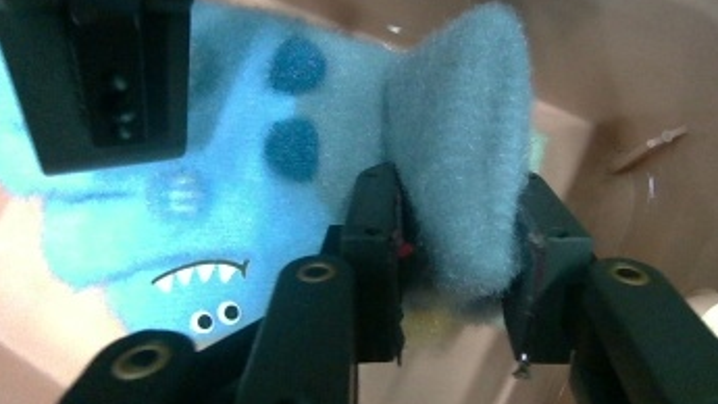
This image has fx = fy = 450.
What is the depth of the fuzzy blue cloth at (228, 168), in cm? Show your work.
Real size ≈ 10.1 cm
Endpoints: (42, 198), (528, 121)
Apparent size = √((528 - 42)² + (198 - 121)²) = 492 px
Depth = focal length · real size / apparent size = 450 · 10.1 / 492 = 9.2 cm
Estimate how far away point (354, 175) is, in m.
0.096
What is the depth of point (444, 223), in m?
0.081
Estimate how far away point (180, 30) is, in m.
0.061
